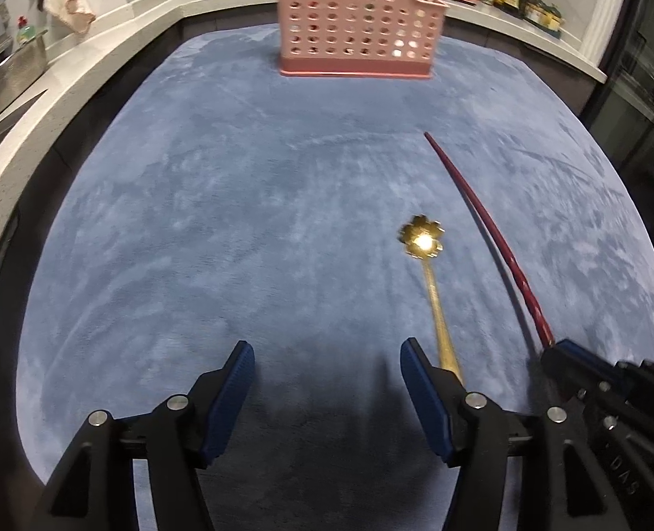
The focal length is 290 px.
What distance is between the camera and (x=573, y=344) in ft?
0.406

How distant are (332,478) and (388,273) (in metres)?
0.121

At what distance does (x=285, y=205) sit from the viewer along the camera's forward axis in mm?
194

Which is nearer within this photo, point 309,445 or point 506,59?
point 309,445

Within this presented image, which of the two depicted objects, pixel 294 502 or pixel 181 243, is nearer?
pixel 294 502

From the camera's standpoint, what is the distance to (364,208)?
19.4 cm

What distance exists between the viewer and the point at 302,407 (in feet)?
0.451

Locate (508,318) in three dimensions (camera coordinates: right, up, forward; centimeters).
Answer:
(11.6, -3.3, 16.0)

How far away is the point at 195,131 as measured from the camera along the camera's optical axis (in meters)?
0.234

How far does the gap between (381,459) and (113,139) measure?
0.371 meters

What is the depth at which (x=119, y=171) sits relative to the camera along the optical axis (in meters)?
0.214

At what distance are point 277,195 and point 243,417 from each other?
142 millimetres

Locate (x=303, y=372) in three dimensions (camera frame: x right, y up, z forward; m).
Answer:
(-0.012, -0.055, 0.146)

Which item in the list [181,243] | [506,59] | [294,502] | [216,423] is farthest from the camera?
[506,59]

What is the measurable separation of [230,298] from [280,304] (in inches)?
1.18

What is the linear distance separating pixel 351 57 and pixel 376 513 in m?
0.389

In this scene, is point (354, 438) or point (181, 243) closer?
point (354, 438)

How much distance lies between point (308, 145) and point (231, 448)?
0.216 m

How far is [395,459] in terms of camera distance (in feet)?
0.409

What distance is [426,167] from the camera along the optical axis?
21.6 centimetres

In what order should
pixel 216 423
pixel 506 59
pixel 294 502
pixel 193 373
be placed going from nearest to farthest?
pixel 216 423, pixel 294 502, pixel 193 373, pixel 506 59

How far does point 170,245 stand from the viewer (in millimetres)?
178

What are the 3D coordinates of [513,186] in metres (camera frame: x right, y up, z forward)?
(0.163, 0.069, 0.214)
